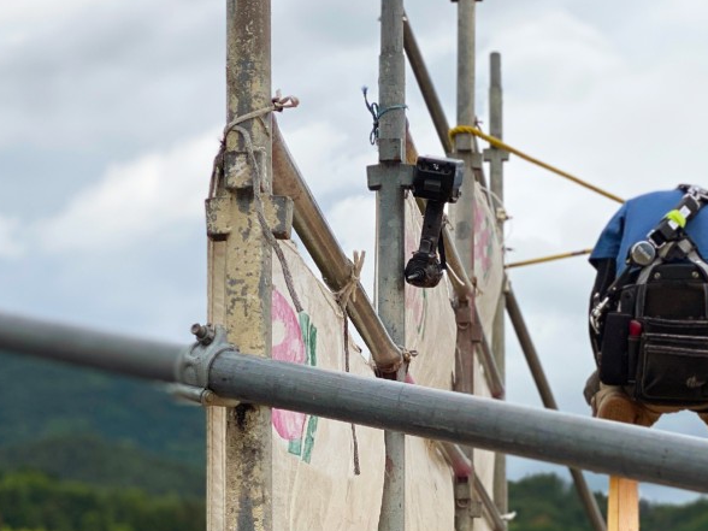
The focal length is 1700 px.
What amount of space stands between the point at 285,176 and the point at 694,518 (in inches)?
2006

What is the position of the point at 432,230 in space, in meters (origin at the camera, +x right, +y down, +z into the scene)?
(0.26, -0.12, 5.62)

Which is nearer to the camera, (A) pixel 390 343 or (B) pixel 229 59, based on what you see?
(B) pixel 229 59

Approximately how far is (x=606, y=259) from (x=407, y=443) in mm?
1776

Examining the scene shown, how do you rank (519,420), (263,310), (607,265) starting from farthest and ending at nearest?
1. (607,265)
2. (263,310)
3. (519,420)

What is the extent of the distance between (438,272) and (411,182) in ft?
1.17

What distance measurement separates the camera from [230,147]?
4.22 metres

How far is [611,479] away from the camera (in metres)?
6.62

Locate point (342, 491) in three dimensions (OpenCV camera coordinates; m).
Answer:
(-0.03, 0.66, 4.94)

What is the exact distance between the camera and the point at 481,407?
2.92 metres

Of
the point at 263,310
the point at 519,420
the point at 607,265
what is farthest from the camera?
the point at 607,265

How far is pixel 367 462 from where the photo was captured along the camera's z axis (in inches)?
208

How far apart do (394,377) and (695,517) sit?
4899 cm

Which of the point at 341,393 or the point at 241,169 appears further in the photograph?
the point at 241,169

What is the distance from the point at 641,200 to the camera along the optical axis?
24.7 ft

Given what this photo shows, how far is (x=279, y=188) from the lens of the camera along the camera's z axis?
14.7 ft

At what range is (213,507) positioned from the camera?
4.12m

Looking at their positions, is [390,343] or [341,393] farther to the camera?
[390,343]

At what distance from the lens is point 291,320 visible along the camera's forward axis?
14.5 ft

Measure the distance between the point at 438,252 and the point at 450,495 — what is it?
1.71 meters

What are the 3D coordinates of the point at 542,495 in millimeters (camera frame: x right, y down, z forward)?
(6939, 8495, 62203)

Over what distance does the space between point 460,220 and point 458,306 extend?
1.72 ft

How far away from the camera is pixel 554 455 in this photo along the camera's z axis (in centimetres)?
285
